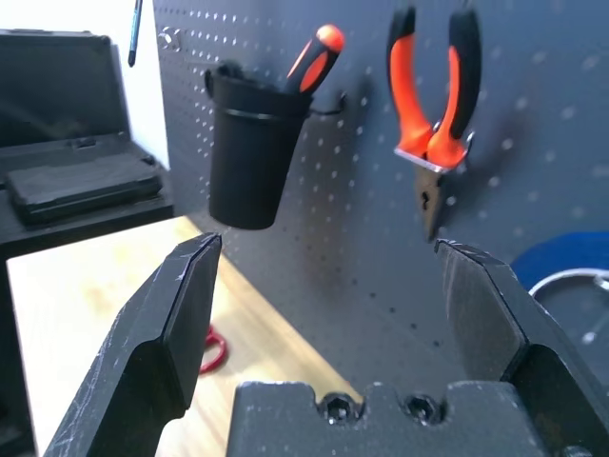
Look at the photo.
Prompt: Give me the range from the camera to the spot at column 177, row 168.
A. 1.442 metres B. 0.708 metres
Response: B. 0.708 metres

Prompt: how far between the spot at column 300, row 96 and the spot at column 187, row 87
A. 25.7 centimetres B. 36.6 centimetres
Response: B. 36.6 centimetres

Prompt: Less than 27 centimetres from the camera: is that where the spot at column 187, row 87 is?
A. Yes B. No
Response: B. No

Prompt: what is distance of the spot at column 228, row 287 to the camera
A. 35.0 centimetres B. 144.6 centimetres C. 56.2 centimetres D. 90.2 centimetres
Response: C. 56.2 centimetres

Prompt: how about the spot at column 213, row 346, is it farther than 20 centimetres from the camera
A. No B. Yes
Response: B. Yes

